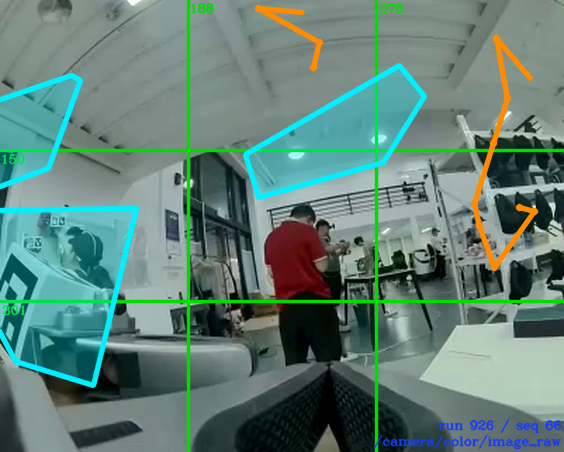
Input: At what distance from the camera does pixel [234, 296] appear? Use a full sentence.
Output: Measured from the camera, pixel [234, 296] is 428 cm away.
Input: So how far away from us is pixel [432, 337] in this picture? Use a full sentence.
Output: The range from the camera to pixel [432, 337] is 163 cm.
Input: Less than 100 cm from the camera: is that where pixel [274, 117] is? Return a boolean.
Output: False
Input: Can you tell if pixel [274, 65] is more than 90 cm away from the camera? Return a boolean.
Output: True
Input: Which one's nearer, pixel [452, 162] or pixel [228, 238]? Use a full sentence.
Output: Between pixel [452, 162] and pixel [228, 238], the one that comes first in depth is pixel [452, 162].
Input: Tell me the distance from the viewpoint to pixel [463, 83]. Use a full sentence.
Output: From the viewpoint of this photo, pixel [463, 83] is 154 cm away.
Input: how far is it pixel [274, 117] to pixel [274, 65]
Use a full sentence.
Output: Going straight from pixel [274, 117] to pixel [274, 65] covers 48 cm.
